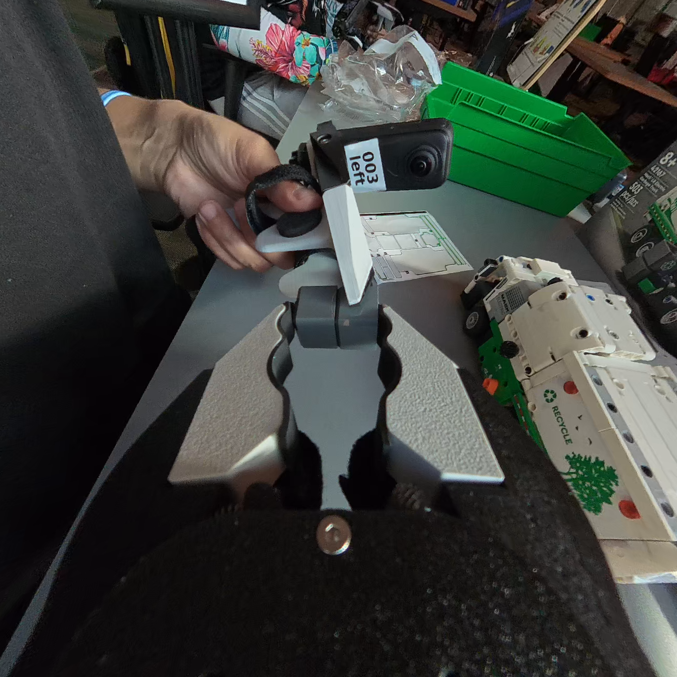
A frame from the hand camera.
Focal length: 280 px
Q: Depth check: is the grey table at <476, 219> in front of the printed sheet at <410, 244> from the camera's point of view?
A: Nope
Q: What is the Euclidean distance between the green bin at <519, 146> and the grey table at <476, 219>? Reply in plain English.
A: distance from the green bin at <519, 146> to the grey table at <476, 219> is roughly 0.120 m
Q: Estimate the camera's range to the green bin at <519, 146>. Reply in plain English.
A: The photo places the green bin at <519, 146> at a depth of 0.417 m.
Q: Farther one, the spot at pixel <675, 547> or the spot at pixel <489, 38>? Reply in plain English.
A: As for the spot at pixel <675, 547> and the spot at pixel <489, 38>, the farther away is the spot at pixel <489, 38>.
